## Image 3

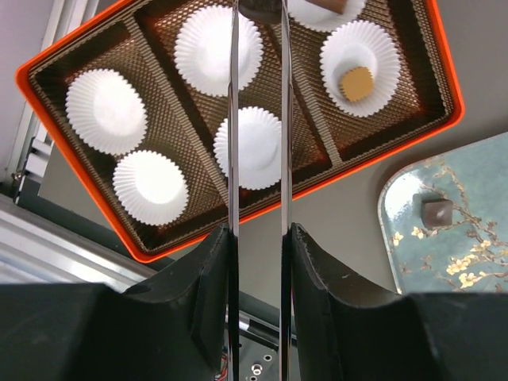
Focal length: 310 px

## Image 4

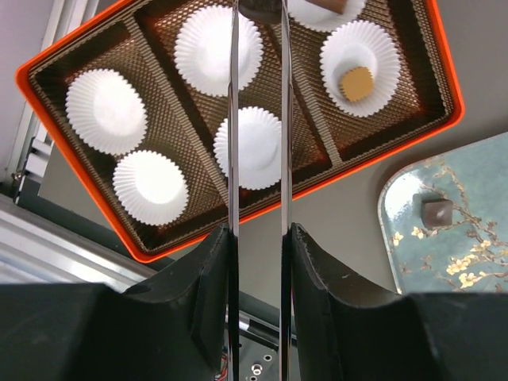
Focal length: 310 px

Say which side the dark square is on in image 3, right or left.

right

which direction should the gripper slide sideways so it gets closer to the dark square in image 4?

right

